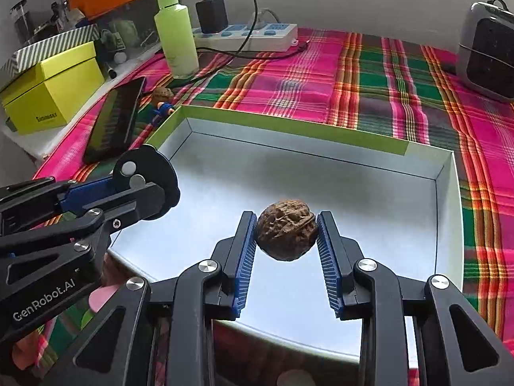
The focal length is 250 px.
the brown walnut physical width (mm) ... 30
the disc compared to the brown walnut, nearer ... brown walnut
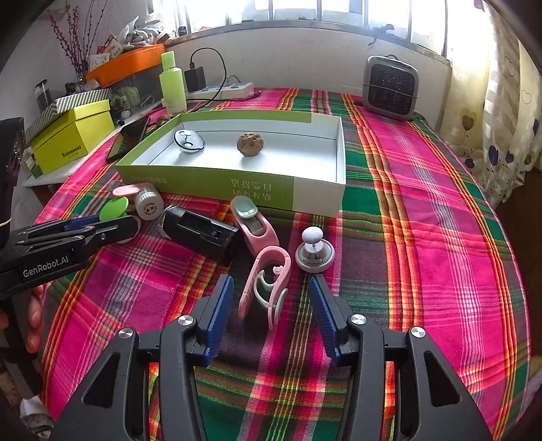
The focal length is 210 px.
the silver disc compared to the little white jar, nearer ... little white jar
